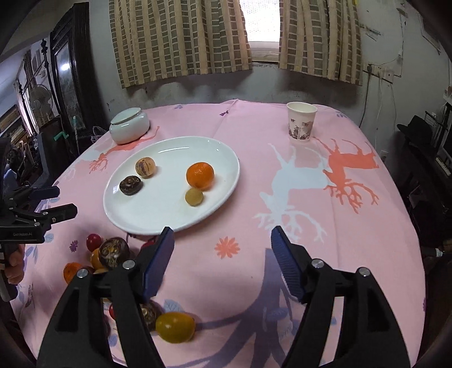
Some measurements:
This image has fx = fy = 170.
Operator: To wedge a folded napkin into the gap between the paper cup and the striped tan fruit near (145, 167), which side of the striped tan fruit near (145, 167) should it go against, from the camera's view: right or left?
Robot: right
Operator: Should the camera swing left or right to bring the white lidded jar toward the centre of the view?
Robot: left
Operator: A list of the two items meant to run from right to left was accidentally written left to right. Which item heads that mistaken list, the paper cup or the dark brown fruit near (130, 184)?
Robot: the dark brown fruit
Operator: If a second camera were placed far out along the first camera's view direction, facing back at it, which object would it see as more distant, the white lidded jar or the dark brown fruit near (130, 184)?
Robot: the dark brown fruit
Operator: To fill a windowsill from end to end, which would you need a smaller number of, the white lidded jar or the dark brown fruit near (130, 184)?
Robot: the white lidded jar
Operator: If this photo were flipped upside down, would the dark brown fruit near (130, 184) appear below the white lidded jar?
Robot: no
